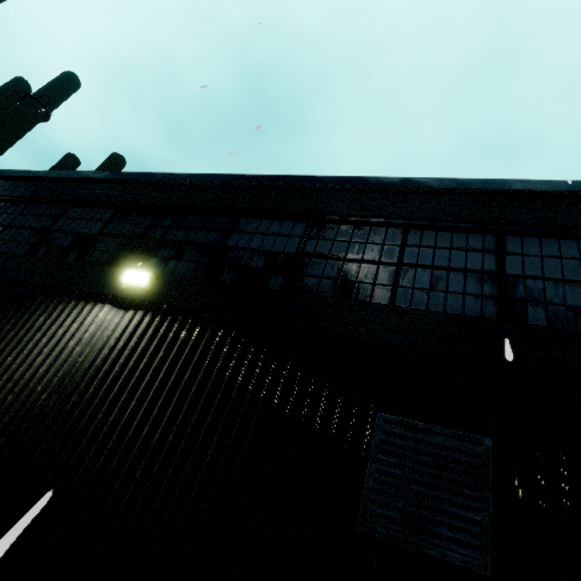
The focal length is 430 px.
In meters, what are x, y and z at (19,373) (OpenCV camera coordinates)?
(-3.62, 1.10, 5.71)

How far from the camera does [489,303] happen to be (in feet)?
16.7

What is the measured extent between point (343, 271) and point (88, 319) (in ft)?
12.0

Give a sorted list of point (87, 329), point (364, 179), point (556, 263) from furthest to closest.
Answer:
point (364, 179) > point (87, 329) > point (556, 263)

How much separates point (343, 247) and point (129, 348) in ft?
10.5

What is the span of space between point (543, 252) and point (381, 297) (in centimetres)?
203

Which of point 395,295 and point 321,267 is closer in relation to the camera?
point 395,295

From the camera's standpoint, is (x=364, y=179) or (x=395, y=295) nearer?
(x=395, y=295)

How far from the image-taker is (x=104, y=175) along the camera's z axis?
8.27 m

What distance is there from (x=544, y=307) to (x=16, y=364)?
666 centimetres

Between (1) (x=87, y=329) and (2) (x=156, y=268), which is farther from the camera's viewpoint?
(2) (x=156, y=268)

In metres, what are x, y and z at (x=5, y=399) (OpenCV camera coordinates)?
(-3.63, 1.37, 5.50)

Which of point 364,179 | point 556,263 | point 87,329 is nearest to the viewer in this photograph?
point 556,263

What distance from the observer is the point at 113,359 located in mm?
5532

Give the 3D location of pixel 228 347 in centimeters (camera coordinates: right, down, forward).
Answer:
(-76, 67, 528)

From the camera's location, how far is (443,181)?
606 centimetres

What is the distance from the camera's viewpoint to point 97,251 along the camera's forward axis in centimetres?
724

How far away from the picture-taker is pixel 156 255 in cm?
684

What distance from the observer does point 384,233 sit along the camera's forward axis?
6.08 metres

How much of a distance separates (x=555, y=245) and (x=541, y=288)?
72 cm

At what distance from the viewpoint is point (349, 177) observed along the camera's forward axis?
6.55 metres

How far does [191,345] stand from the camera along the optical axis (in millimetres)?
5407

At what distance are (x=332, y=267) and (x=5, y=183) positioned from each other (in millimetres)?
8153
